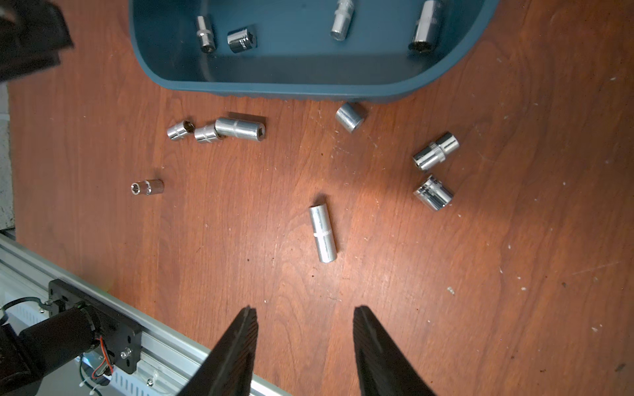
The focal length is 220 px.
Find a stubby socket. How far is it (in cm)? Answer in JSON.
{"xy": [350, 117], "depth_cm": 17.6}
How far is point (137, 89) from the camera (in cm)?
26.3
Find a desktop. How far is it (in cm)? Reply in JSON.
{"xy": [206, 246], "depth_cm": 25.3}
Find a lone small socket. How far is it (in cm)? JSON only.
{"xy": [147, 187], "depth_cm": 24.9}
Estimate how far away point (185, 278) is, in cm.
26.9
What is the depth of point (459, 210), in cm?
17.1
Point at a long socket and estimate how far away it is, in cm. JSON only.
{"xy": [322, 233], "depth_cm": 19.3}
